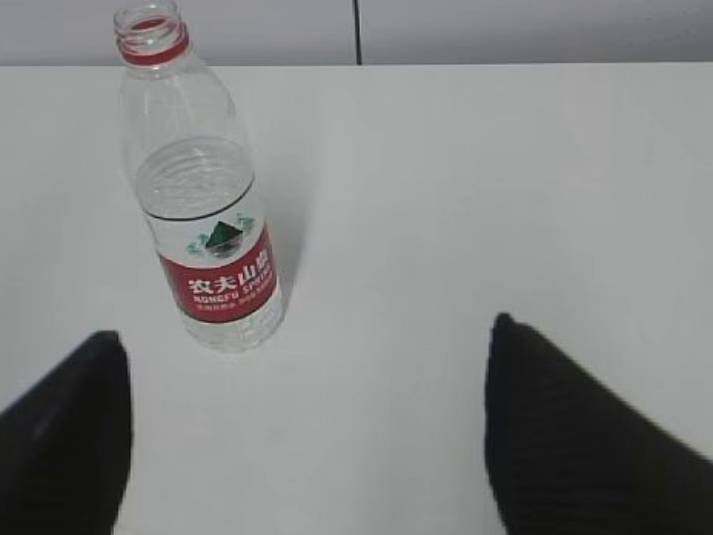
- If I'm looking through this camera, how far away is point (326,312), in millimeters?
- 485 millimeters
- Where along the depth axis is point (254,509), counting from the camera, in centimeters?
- 41.1 centimeters
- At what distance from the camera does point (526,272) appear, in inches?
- 19.8 inches
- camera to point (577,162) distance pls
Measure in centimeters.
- 56.3 centimeters
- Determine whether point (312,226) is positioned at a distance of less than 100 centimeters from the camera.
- yes
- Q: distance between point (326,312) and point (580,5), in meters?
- 0.361 meters
